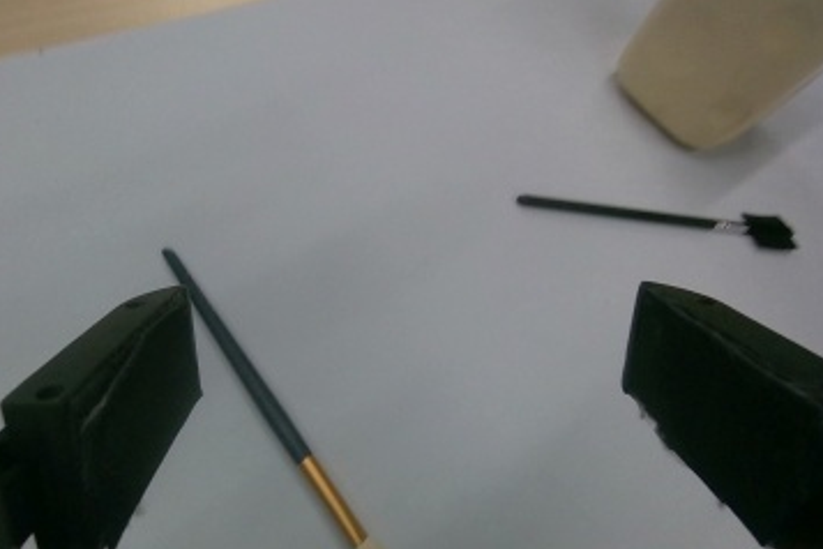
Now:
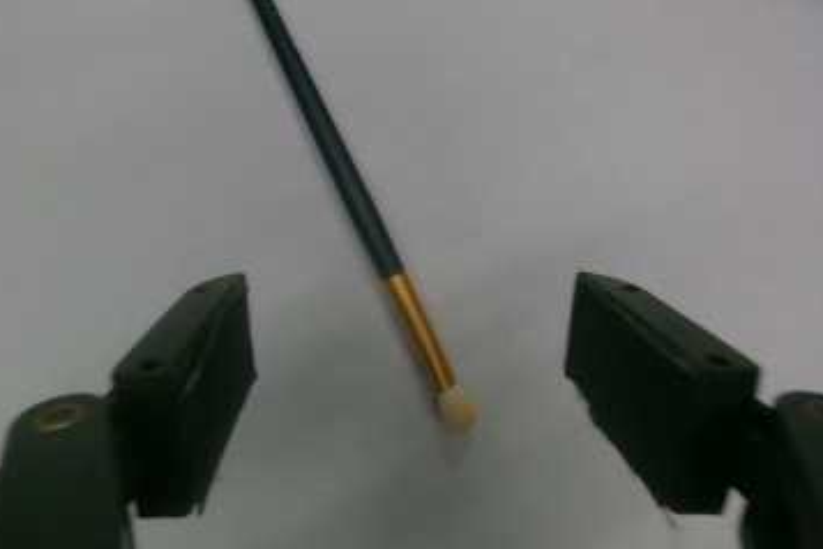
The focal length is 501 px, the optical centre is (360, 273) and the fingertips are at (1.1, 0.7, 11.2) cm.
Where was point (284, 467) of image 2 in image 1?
out of view
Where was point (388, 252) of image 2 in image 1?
[298, 443]
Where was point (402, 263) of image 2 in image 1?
[311, 451]
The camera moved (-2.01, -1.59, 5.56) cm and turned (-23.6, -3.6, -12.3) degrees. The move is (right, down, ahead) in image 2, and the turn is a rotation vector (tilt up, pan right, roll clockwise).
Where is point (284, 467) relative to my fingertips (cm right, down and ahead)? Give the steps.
Match in image 1: out of view, so can't triangulate
Estimated depth: about 14.4 cm
Right of the camera = (x - centre x) * depth / focal length = (284 - 360) * 14.4 / 501 = -2.2 cm
Down from the camera = (y - centre y) * depth / focal length = (467 - 273) * 14.4 / 501 = 5.6 cm
Offset = (right, down, depth) - fingertips = (-2.2, 5.6, 14.4) - (1.1, 0.7, 11.2) = (-3.3, 4.9, 3.2) cm
Would the fingertips close on that exact spot? no
